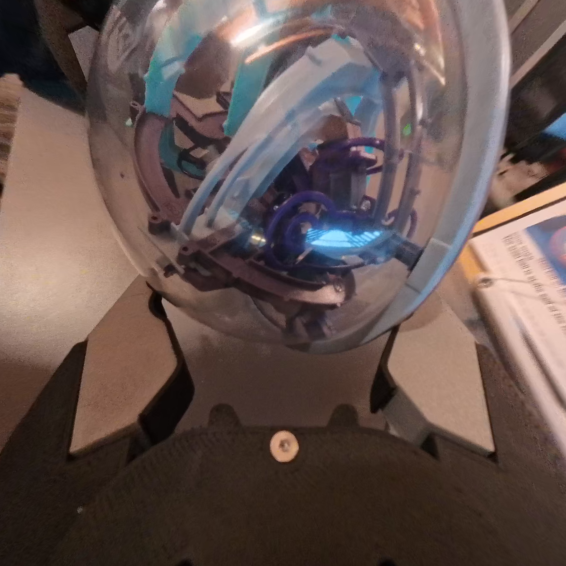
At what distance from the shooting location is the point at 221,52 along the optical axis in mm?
65

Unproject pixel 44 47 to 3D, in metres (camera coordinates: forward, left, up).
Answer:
(0.209, 0.210, 0.208)

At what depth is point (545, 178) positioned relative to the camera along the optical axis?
509 millimetres

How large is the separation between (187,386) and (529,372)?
12.08 inches

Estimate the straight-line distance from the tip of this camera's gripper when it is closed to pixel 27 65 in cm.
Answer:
30.7

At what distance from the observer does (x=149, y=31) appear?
2.72 inches

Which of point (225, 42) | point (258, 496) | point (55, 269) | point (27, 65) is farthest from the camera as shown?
point (27, 65)

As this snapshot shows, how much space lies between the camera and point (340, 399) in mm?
209

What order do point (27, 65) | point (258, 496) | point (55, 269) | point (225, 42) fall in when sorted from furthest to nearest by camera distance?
point (27, 65) > point (55, 269) > point (225, 42) > point (258, 496)

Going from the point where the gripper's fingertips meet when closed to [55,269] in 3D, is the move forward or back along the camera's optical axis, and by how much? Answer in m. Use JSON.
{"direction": "forward", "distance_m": 0.026}

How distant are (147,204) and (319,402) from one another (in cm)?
19.4

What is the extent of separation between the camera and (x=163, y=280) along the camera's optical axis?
88 millimetres

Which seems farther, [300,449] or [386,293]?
[386,293]

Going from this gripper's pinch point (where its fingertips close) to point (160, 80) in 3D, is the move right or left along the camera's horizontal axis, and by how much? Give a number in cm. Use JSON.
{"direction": "left", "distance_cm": 3.6}

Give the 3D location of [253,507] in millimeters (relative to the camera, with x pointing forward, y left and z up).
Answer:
(42, 5, -39)

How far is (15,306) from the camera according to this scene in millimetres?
162

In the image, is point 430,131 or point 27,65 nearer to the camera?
point 430,131

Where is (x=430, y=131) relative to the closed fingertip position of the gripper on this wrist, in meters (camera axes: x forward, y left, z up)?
(-0.093, -0.038, 0.024)

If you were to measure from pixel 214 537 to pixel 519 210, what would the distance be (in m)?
0.370

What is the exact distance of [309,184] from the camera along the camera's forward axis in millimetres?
69

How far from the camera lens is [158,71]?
6.9 centimetres

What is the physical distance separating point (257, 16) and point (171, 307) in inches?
7.12

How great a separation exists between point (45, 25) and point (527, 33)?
0.852 meters

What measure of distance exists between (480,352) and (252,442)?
0.076 metres

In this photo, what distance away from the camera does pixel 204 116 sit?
0.225 feet

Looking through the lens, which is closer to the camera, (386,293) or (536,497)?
(536,497)

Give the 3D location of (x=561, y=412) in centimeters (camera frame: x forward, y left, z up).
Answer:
(21.2, -24.9, -11.6)
